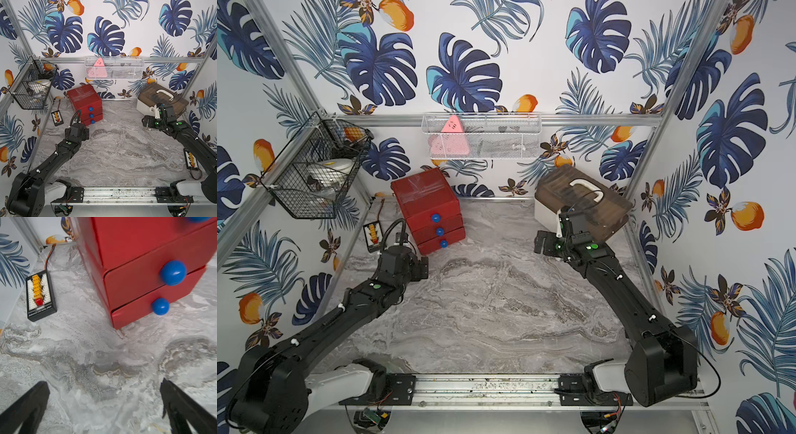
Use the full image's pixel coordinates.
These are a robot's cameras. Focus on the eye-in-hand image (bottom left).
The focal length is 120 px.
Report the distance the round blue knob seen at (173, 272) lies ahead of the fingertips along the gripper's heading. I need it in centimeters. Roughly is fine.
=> Approx. 10 centimeters.
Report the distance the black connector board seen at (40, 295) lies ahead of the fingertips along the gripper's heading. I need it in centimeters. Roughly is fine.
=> Approx. 25 centimeters.
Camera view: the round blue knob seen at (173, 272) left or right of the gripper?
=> Right.
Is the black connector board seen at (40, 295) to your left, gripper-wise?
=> Yes.
